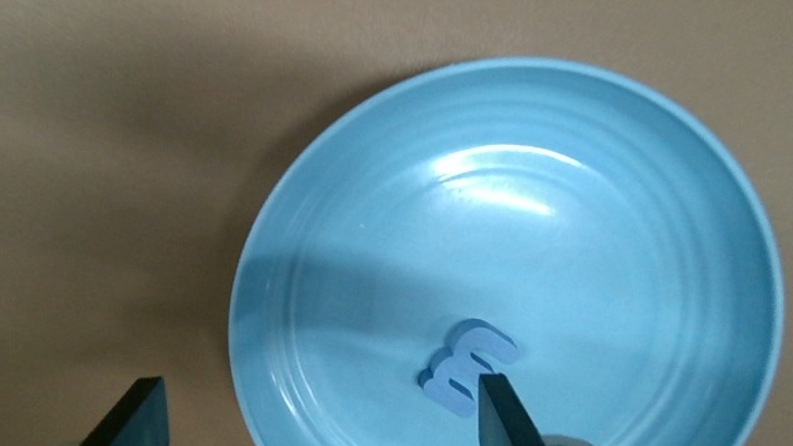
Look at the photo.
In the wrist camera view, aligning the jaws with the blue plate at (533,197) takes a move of 0.076 m to the right and 0.053 m up.
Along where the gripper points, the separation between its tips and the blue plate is 0.039 m.
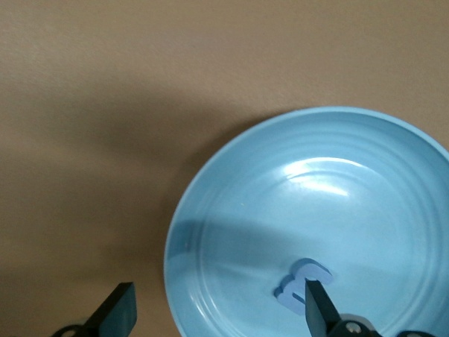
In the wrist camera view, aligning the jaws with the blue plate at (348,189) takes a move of 0.080 m to the right and 0.051 m up.
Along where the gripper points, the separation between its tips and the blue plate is 0.026 m.
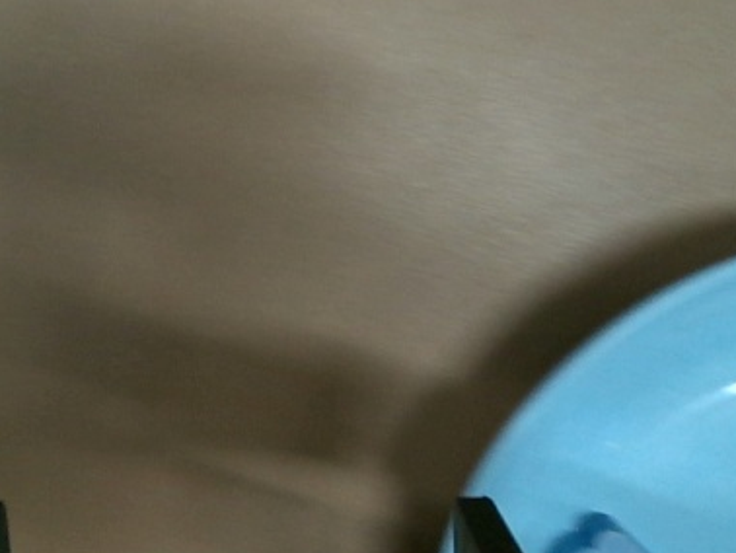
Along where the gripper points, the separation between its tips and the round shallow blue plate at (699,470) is 0.018 m.
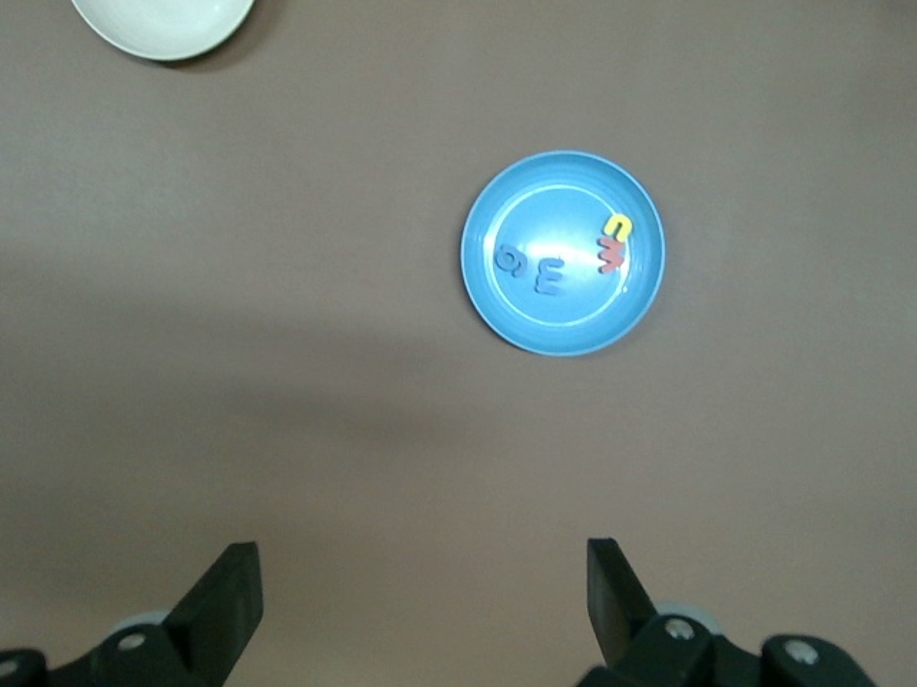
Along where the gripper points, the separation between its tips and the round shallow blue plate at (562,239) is 0.402 m.
